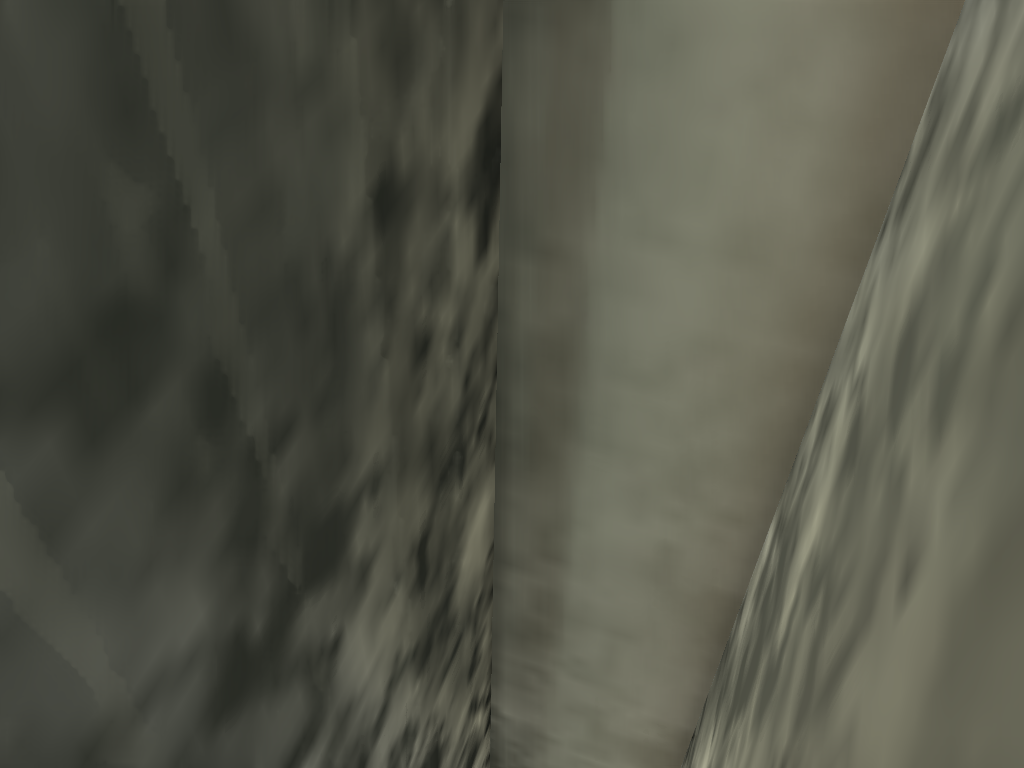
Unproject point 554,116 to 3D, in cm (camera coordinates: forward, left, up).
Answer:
(24.3, -1.1, 6.9)

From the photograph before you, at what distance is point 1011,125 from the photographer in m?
0.12

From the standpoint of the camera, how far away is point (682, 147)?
237 mm

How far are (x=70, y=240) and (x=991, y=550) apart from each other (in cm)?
10.0

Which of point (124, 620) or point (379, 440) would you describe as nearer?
point (124, 620)

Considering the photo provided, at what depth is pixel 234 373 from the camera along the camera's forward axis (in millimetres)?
146

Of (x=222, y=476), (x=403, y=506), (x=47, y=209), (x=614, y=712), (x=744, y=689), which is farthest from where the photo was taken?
(x=614, y=712)

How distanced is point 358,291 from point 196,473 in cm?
5.6

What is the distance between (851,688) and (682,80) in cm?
14.7

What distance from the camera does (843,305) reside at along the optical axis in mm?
253

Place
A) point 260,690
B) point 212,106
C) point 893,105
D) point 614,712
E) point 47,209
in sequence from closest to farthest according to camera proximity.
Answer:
point 47,209 < point 212,106 < point 260,690 < point 893,105 < point 614,712

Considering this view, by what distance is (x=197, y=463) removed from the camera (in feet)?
0.47

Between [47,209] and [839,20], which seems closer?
[47,209]

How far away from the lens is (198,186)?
12.5 centimetres

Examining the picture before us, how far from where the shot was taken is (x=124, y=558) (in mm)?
130

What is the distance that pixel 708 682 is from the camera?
405 millimetres

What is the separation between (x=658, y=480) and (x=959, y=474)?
22.1cm

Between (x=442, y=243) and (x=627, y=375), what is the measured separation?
0.304ft

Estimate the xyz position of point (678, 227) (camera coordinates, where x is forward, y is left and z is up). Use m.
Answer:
(0.253, -0.045, 0.042)

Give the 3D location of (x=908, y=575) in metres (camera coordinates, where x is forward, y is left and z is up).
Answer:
(0.118, -0.050, -0.024)

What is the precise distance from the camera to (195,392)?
0.14m

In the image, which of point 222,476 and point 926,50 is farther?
point 926,50

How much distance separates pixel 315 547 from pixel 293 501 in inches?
0.81
